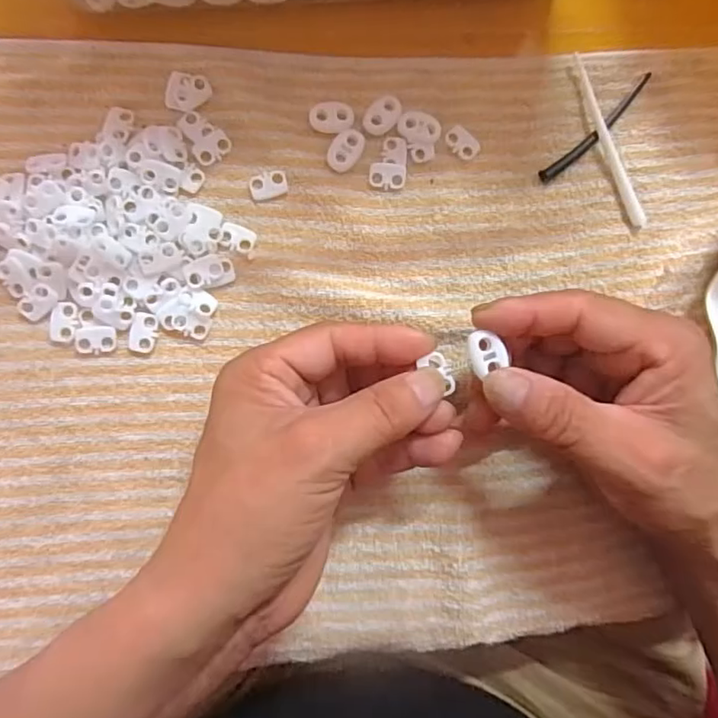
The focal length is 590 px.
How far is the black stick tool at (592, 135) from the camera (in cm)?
30.9
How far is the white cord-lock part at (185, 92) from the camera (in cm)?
28.7
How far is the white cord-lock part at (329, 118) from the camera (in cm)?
29.3
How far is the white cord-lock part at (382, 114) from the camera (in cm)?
29.6
